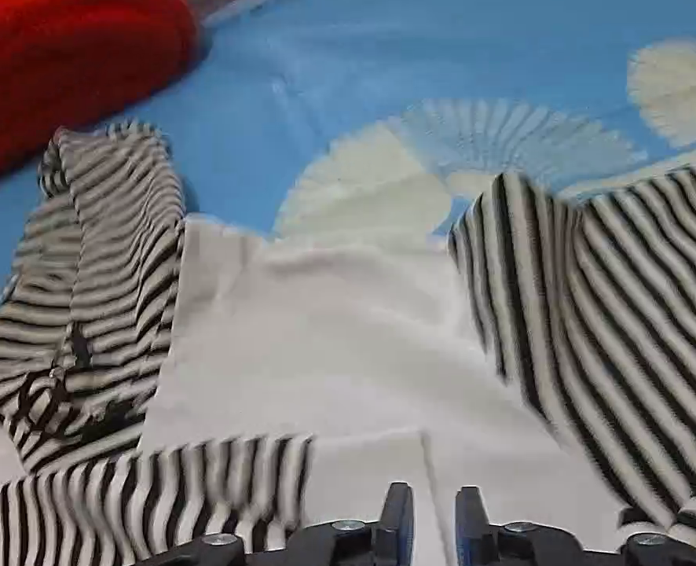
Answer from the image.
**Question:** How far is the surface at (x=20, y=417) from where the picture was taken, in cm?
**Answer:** Estimated at 36.6 cm.

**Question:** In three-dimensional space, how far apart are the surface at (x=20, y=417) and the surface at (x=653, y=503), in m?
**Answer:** Around 0.401 m.

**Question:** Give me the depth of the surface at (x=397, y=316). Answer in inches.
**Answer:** It's roughly 13.3 in from the lens.

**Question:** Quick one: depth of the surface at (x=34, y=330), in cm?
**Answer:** That's 42.2 cm.

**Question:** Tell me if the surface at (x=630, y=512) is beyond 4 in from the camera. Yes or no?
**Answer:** Yes.

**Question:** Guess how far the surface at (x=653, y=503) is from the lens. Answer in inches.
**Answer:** The camera is 8.6 in from the surface at (x=653, y=503).

